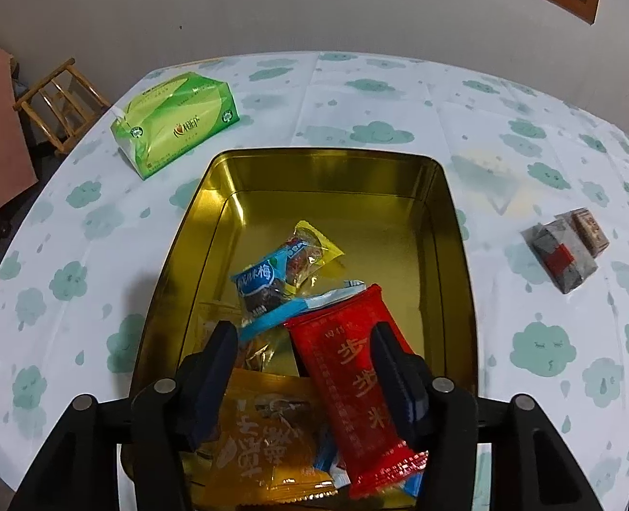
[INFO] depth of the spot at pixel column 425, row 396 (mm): 71
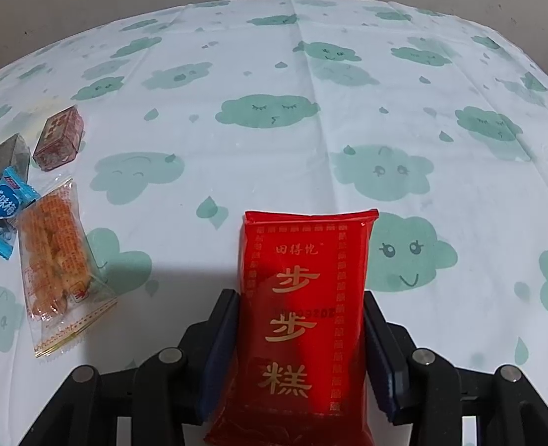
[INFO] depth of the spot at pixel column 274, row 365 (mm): 95
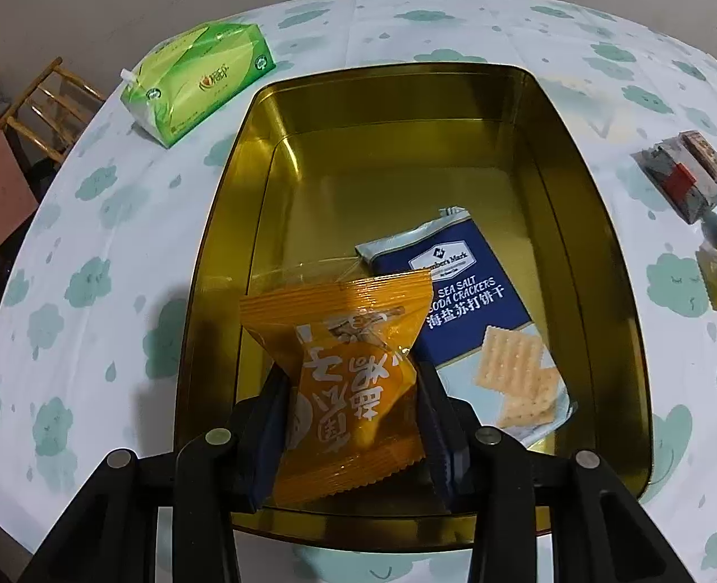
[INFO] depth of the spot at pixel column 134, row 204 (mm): 234
